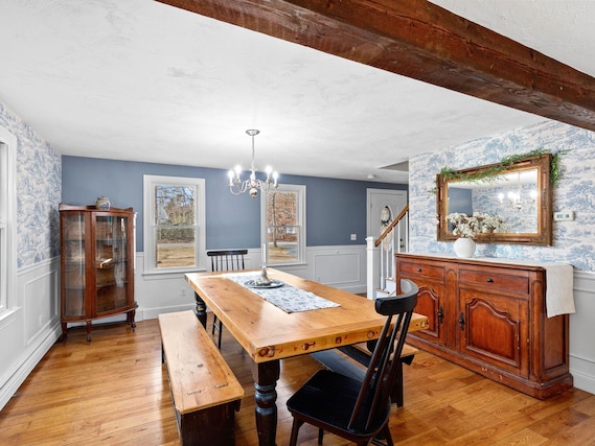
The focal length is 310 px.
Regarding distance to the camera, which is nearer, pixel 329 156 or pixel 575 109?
pixel 575 109

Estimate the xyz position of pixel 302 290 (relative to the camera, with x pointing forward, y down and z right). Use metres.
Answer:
(2.56, 0.56, 0.04)

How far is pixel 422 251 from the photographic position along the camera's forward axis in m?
3.93

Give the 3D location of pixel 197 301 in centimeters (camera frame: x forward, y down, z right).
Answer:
(325, 83, -106)

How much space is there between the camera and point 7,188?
237 cm

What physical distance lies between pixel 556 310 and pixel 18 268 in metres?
4.36

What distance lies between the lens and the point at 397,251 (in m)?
5.33

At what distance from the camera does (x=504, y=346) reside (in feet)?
8.60

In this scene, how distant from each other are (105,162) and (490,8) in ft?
14.3

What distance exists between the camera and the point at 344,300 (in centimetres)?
230

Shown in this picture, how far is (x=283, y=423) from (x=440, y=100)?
8.19 feet

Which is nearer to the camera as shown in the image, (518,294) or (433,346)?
(518,294)

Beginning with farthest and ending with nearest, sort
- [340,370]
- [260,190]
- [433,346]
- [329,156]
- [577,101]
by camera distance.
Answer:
[260,190] → [329,156] → [433,346] → [340,370] → [577,101]

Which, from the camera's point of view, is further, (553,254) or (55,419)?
(553,254)

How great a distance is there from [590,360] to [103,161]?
546 centimetres

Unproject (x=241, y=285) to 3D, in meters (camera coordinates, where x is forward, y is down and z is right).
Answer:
(2.75, 0.56, -0.50)

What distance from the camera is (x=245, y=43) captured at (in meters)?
1.55

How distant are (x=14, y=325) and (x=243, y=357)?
194 centimetres

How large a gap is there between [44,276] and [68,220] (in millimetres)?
647

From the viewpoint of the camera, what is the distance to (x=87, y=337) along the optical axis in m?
3.42

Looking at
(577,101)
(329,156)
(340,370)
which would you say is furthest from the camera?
(329,156)

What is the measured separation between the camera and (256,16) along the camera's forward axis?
1059mm

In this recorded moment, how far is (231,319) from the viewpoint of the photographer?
5.85 feet
